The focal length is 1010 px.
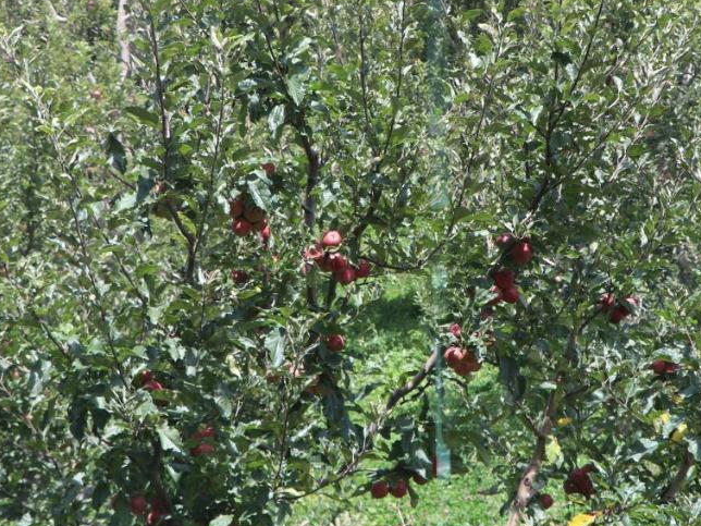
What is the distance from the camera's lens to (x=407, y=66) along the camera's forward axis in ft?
9.28

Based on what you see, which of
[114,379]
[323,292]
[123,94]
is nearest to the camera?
[114,379]

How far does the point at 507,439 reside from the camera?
3931 mm

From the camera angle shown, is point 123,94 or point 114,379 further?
point 123,94

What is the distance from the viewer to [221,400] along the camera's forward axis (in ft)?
8.30

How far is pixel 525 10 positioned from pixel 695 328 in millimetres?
1020

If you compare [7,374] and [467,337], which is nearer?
[467,337]

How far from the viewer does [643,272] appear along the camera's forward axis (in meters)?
2.97

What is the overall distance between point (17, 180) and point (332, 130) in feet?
15.2

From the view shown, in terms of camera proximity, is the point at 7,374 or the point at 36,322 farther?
the point at 7,374

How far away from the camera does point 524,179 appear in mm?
2873

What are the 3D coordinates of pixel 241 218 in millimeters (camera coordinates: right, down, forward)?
(-289, -119, 2714)

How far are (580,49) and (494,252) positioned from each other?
1.94ft

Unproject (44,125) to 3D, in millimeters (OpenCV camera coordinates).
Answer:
(-709, -319, 2395)

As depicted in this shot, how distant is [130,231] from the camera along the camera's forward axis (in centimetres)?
259

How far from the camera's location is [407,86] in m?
2.97

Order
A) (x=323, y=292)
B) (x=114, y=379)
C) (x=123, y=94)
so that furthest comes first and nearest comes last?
(x=123, y=94), (x=323, y=292), (x=114, y=379)

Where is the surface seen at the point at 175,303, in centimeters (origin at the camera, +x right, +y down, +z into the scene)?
(-43, 10, 255)

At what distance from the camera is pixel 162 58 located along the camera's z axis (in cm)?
254

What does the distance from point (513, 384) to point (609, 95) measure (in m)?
0.87

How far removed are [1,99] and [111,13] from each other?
751 cm

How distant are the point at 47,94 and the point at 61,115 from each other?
6cm

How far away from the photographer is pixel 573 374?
115 inches
